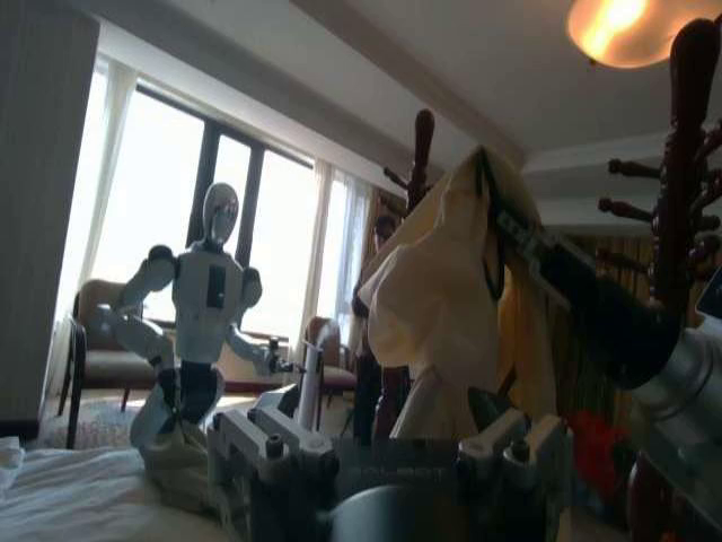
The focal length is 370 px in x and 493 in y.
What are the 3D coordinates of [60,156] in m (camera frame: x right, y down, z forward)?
(-2.191, -0.633, 2.605)

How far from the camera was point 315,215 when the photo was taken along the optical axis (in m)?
5.00

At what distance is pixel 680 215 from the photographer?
0.85m

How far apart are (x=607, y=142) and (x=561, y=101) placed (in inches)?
33.91

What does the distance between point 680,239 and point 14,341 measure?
11.656 feet

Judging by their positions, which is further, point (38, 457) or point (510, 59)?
point (510, 59)

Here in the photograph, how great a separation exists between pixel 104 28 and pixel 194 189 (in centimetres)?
161.4

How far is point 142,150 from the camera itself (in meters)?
3.89

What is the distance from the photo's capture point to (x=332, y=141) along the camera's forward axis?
3.86 metres

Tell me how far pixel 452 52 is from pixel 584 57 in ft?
3.02

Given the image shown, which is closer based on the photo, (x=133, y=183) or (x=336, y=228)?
(x=133, y=183)

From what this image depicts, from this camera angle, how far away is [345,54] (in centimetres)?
289.3

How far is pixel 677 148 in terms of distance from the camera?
86.7 cm

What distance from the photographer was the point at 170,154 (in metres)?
4.07

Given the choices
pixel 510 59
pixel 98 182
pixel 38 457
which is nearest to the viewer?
pixel 38 457

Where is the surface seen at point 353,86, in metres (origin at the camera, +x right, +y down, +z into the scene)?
(-0.115, -1.274, 3.312)

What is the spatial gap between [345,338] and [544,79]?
3379 millimetres

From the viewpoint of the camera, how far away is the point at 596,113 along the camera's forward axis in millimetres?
3151

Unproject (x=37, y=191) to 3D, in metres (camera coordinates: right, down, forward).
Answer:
(-2.293, -0.434, 2.540)

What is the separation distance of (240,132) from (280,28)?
2.00 metres

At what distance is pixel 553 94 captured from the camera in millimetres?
3064

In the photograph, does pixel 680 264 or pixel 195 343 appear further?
pixel 195 343

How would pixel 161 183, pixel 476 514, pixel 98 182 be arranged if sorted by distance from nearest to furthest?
1. pixel 476 514
2. pixel 98 182
3. pixel 161 183
